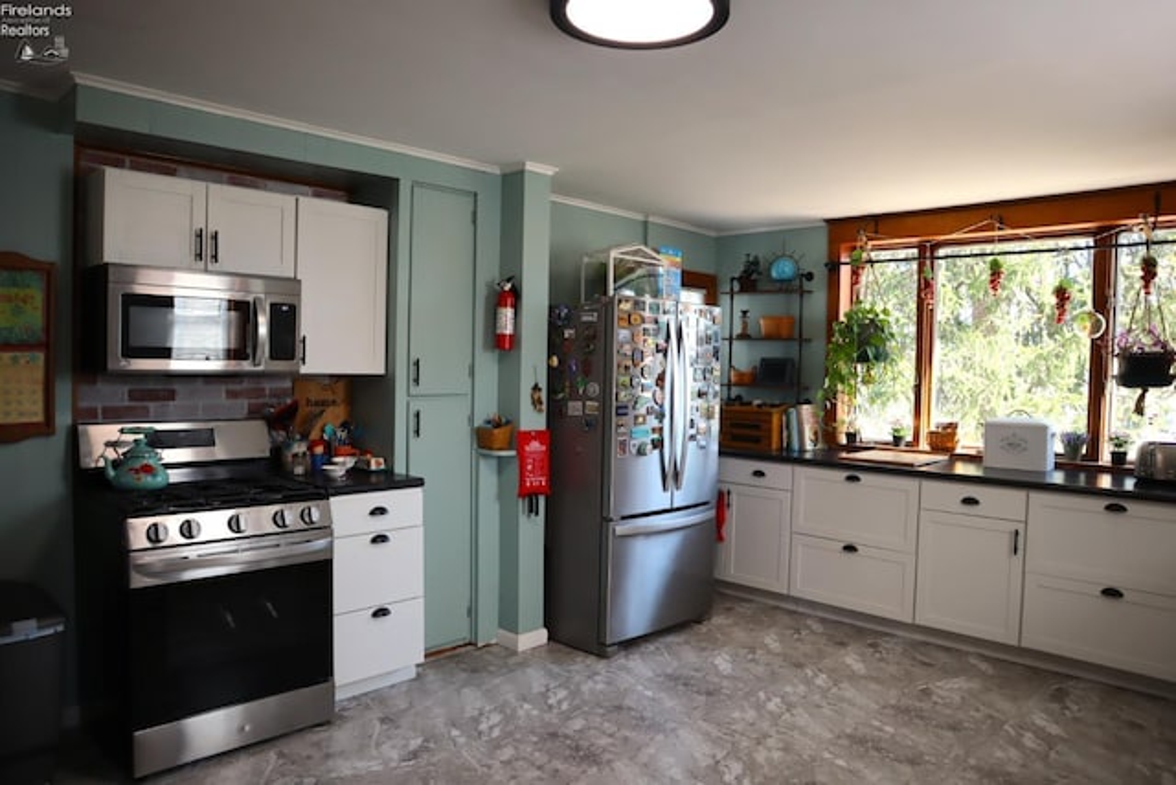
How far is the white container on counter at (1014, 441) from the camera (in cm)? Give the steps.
Opposite edges: (983, 443), (1055, 443)
Real size: about 37.2 cm
Size in pixels = 1055 - 983 = 72 px
Focal length: about 810 px
Depth = focal length * real size / size in pixels = 810 * 37.2 / 72 = 418.5 cm
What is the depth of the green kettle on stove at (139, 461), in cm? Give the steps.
Opposite edges: (104, 470), (167, 471)
Real size: about 23.1 cm
Size in pixels = sqrt((167 - 104)^2 + (471 - 470)^2) = 63 px
Depth = focal length * real size / size in pixels = 810 * 23.1 / 63 = 297.0 cm
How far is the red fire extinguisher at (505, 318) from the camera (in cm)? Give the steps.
Opposite edges: (507, 277), (503, 351)
Real size: about 35.2 cm
Size in pixels = sqrt((507 - 503)^2 + (351 - 277)^2) = 74 px
Depth = focal length * real size / size in pixels = 810 * 35.2 / 74 = 385.3 cm
